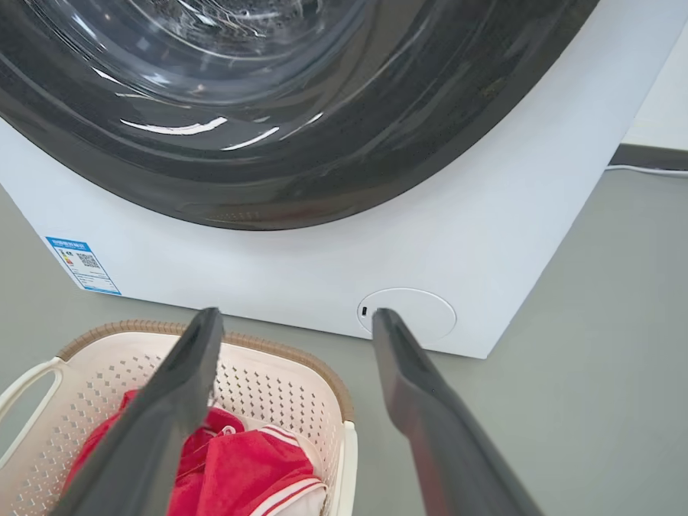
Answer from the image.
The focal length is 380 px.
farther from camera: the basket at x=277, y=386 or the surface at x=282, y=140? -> the basket at x=277, y=386
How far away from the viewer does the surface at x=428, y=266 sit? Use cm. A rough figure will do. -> 38 cm
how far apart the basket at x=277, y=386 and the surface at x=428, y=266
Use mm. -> 189 mm
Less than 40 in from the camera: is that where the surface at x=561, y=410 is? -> yep
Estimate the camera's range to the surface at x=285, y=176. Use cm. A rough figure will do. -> 28 cm
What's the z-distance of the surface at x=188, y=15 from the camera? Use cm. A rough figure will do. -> 26 cm
